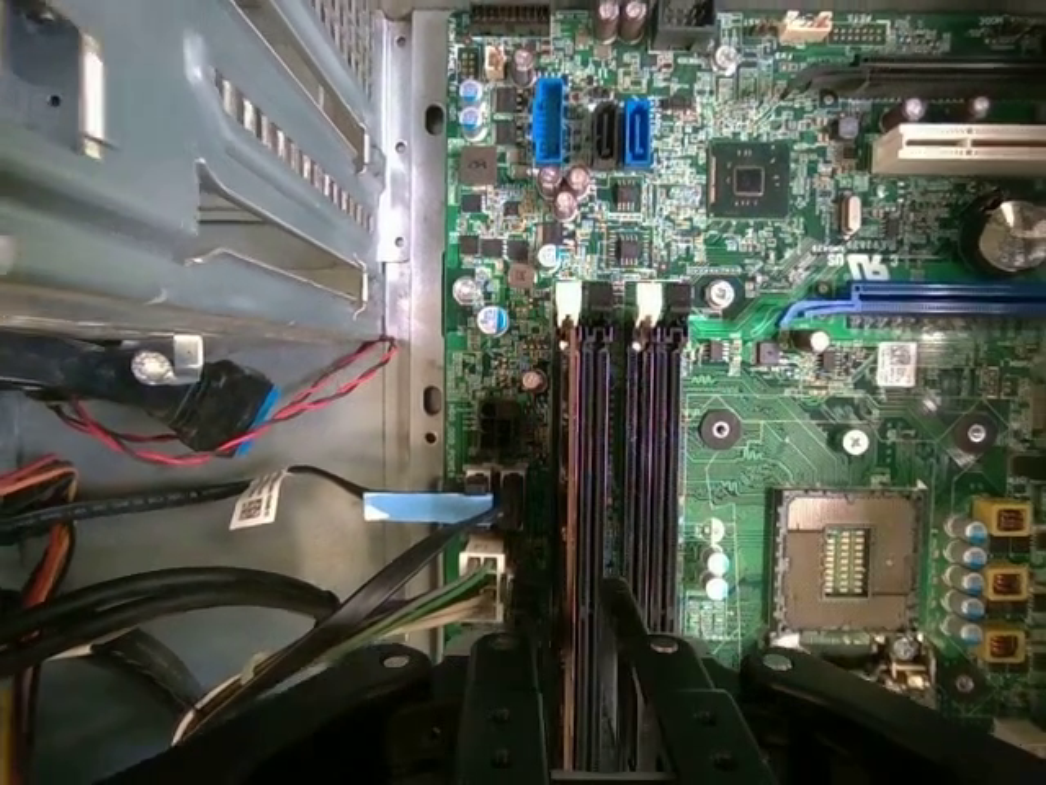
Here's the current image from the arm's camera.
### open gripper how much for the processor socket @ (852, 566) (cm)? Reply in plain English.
The estimated width of the processor socket @ (852, 566) is 4 centimeters.

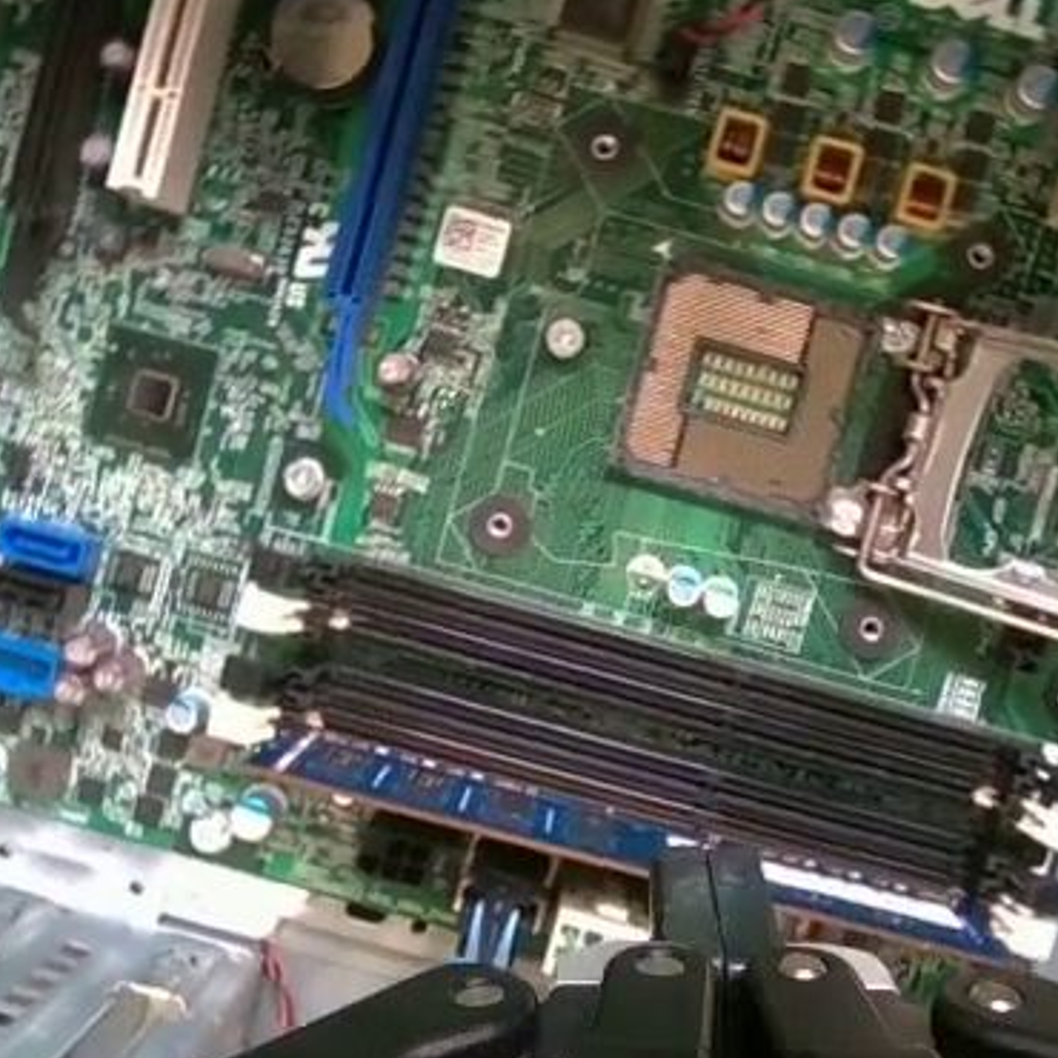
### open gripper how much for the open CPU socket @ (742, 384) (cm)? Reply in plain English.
The estimated width of the open CPU socket @ (742, 384) is 4 centimeters.

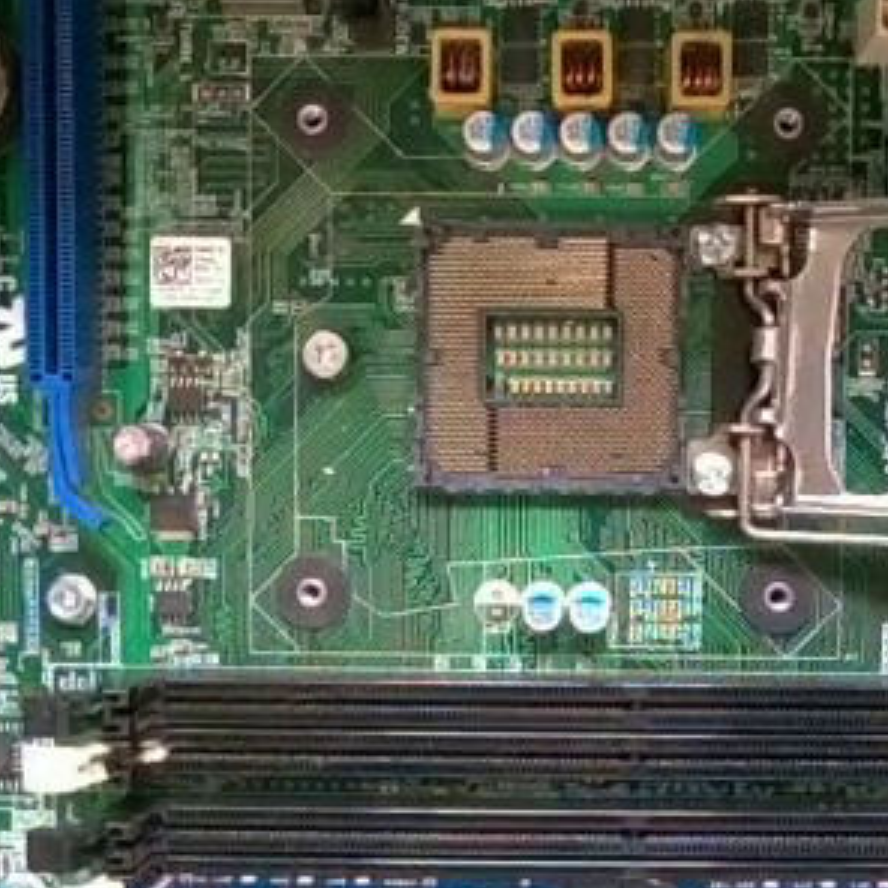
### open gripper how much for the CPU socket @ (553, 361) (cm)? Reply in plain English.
The estimated width of the CPU socket @ (553, 361) is 4 centimeters.

